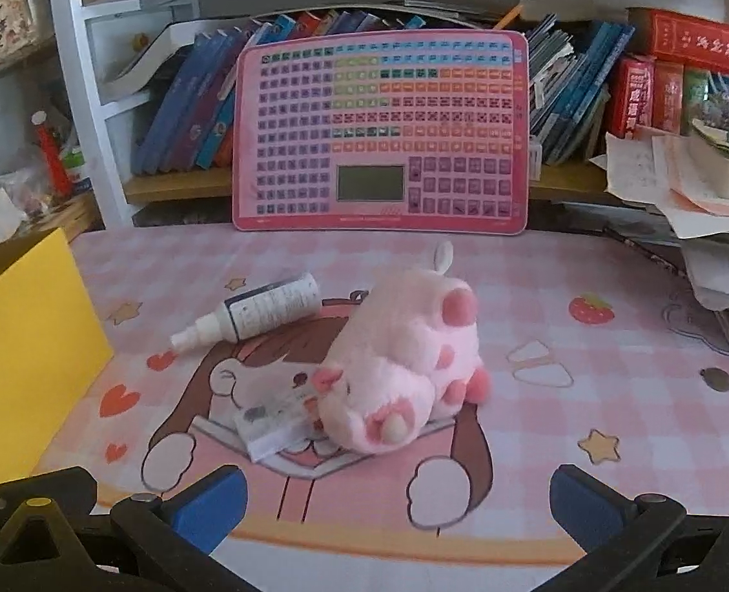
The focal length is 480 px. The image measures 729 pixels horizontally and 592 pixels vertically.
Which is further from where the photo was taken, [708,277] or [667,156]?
[667,156]

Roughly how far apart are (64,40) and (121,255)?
12.18 inches

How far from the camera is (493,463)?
244 mm

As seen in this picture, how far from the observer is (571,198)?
46.9 centimetres

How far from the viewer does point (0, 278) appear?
0.25 meters

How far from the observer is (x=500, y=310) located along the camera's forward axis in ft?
1.19

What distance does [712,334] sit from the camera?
312mm

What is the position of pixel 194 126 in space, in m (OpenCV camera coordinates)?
(-0.234, -0.236, 0.607)

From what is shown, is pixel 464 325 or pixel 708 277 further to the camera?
pixel 708 277

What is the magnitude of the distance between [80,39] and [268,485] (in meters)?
0.58

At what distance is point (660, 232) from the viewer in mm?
449

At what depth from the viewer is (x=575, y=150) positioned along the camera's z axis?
0.52m

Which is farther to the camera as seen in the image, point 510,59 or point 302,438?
point 510,59

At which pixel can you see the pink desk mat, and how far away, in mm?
[638,338], 320 mm

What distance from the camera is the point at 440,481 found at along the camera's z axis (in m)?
0.24

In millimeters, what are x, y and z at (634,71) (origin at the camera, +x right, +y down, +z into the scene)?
(291, -262, 435)

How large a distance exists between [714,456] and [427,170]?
14.46 inches

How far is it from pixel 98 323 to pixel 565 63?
529mm
